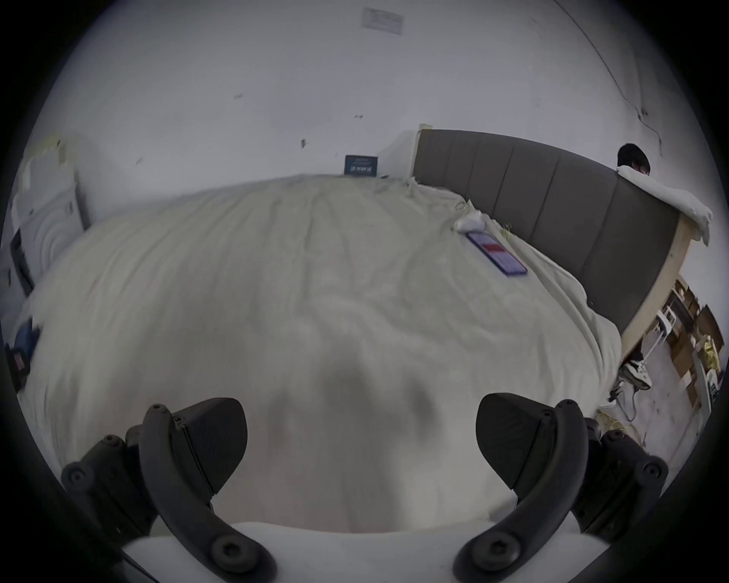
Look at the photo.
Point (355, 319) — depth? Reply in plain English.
Point (355, 319) has a depth from the camera of 25.8 centimetres.

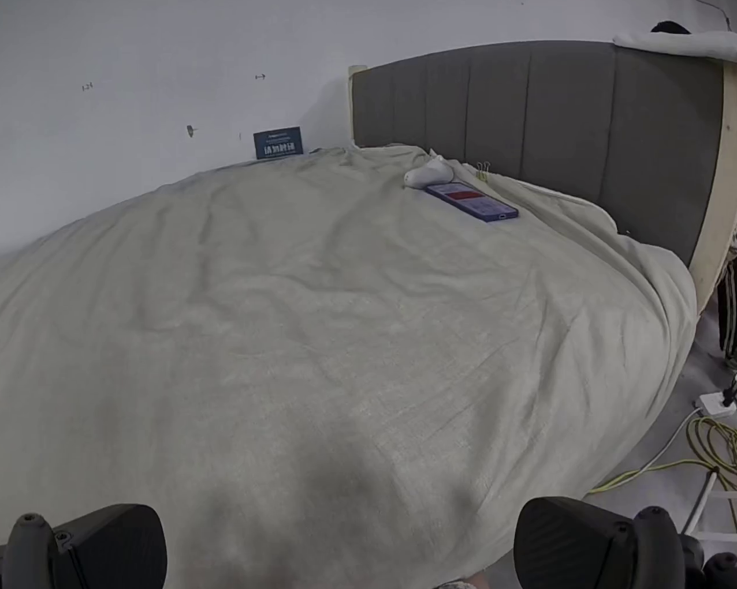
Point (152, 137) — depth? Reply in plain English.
Point (152, 137) has a depth from the camera of 90.3 centimetres.

